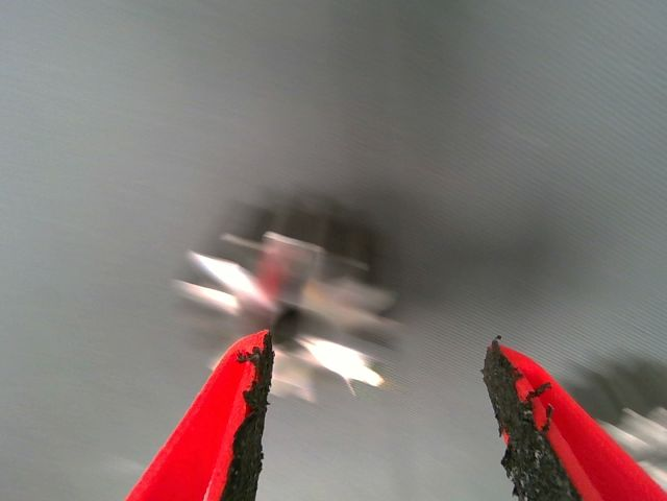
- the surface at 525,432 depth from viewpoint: 7.5cm.
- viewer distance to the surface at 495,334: 14.3cm.
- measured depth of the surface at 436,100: 10.4cm.
